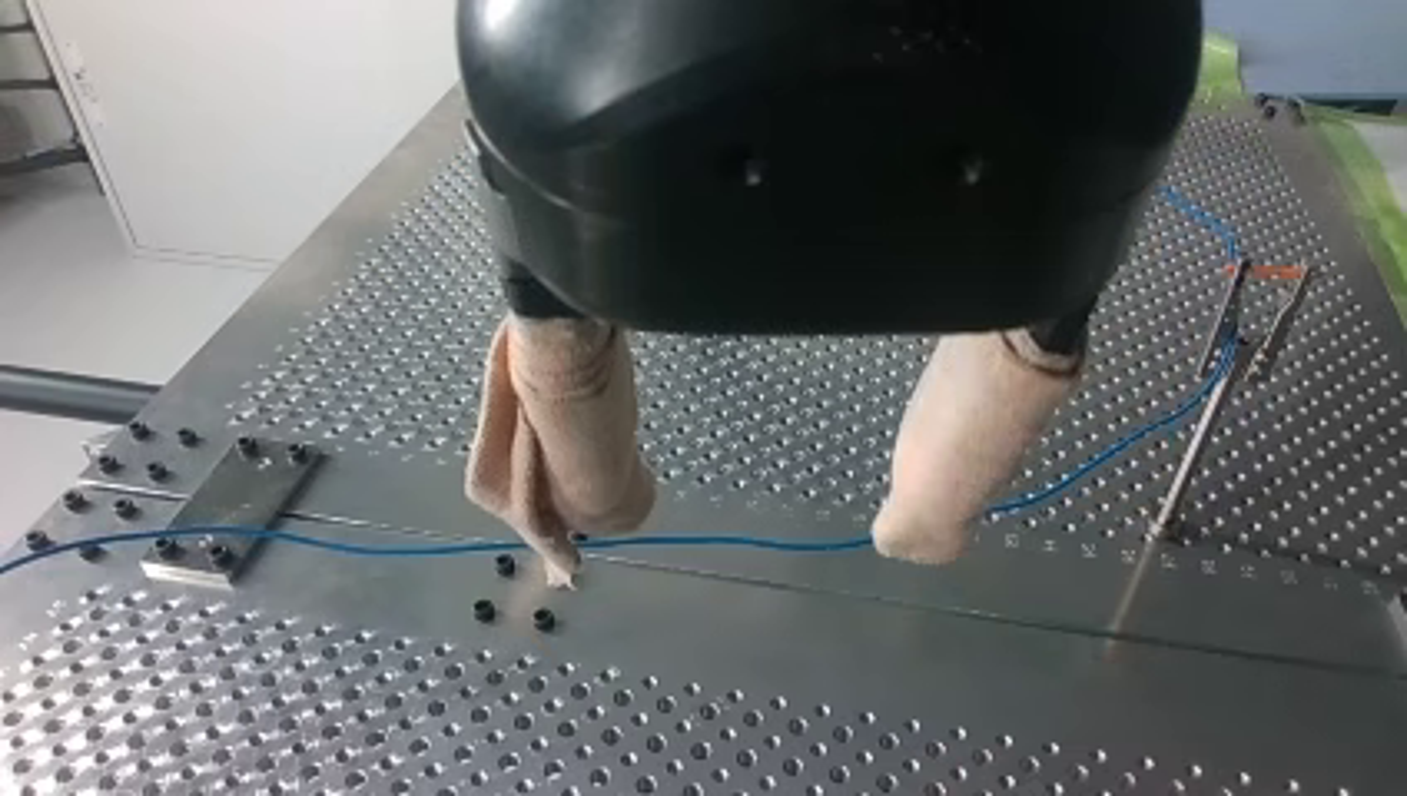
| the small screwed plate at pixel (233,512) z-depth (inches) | 21 |
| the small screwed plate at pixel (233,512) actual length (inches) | 4 |
